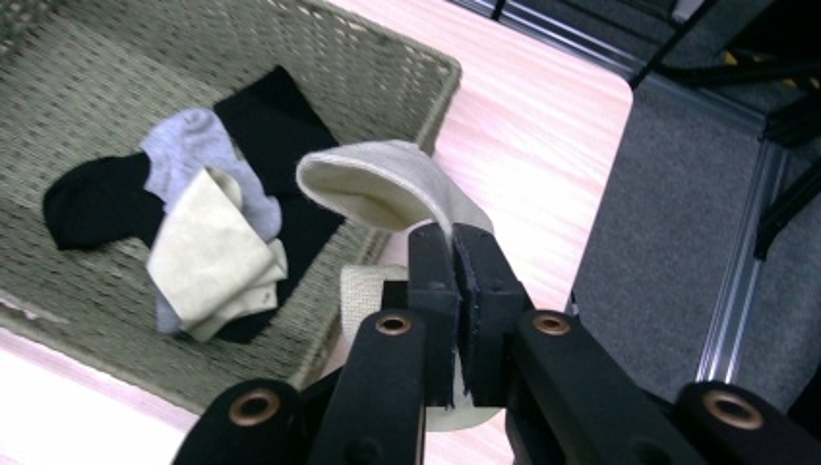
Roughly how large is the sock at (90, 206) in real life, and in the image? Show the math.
Physical size ≈ 9.1 cm
Edge pixels: (43, 212), (157, 198)
Size in the image = √((157 − 43)² + (212 − 198)²) = 115 px
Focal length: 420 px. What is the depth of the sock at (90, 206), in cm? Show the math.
Depth = focal length × physical size / size in the image = 420 × 9.1 / 115 = 33.2 cm
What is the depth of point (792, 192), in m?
1.02
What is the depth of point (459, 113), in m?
0.40
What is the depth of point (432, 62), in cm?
28.1
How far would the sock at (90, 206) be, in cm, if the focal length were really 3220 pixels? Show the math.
Depth = focal length × physical size / size in the image = 3220 × 9.1 / 115 = 254.8 cm
